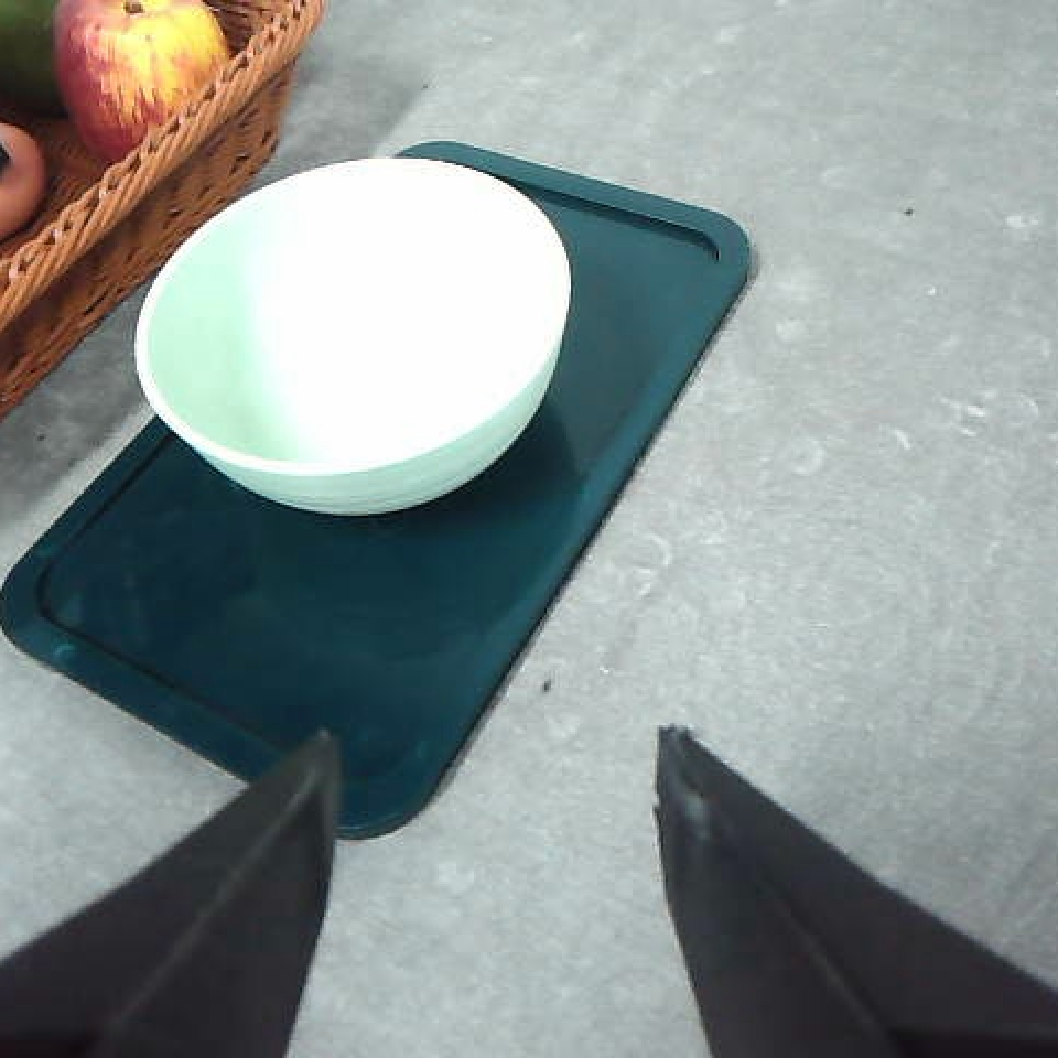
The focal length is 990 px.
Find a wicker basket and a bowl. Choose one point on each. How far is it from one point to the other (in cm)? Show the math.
Wicker basket: at (113, 221), depth ~ 35.0 cm
Bowl: at (349, 340), depth ~ 35.4 cm
Difference across the image ~ 9.1 cm
Depth difference = 35.4 - 35.0 = 0.4 cm
Straight-line distance = sqrt(difference across the image**2 + depth difference**2) = sqrt(9.1**2 + 0.4**2) = 9.1 cm
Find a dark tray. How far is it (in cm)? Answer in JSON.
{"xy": [250, 622], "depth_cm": 31.4}
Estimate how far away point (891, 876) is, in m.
0.257
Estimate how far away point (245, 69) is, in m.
0.380
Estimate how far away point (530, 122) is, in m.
0.441
